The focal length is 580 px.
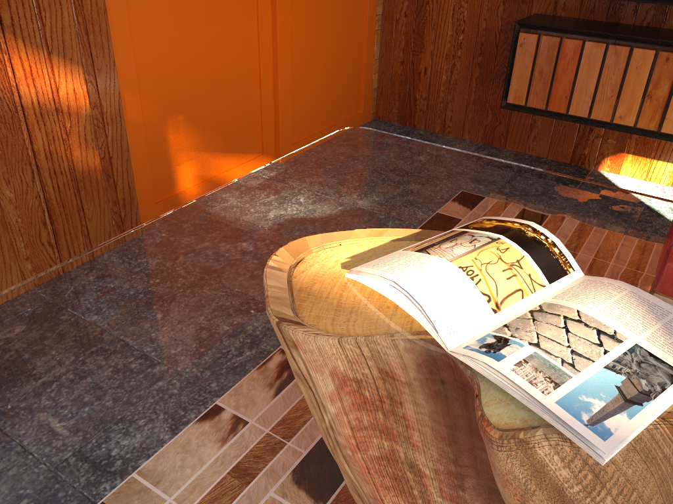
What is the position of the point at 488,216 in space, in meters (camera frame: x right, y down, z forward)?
(0.26, -0.06, 1.00)

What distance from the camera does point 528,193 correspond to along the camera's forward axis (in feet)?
3.76

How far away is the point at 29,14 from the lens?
1619 mm

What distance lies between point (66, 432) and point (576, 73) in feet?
8.29

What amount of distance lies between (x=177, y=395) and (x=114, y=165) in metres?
1.55

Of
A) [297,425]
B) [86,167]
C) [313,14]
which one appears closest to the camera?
[297,425]

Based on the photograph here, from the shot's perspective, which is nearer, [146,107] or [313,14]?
[146,107]

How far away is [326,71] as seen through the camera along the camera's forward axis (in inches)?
117

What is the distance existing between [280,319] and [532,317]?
34 centimetres

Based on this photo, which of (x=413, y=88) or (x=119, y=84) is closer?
(x=119, y=84)

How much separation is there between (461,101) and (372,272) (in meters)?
2.59

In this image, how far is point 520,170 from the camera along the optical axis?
124 centimetres

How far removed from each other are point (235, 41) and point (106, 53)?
67cm

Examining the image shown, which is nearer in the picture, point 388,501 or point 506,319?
point 388,501

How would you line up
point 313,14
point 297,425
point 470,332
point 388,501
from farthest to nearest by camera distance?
point 313,14 → point 470,332 → point 297,425 → point 388,501

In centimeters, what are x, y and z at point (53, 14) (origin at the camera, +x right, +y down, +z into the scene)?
(-81, -68, 168)

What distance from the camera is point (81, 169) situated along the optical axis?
191 centimetres

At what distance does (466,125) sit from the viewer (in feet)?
10.6

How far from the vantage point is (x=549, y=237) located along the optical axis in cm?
90

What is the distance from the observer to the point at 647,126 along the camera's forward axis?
244cm

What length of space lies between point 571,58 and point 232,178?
156cm

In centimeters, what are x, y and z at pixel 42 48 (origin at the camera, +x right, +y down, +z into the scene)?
(-85, -59, 168)

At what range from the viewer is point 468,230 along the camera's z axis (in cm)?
94
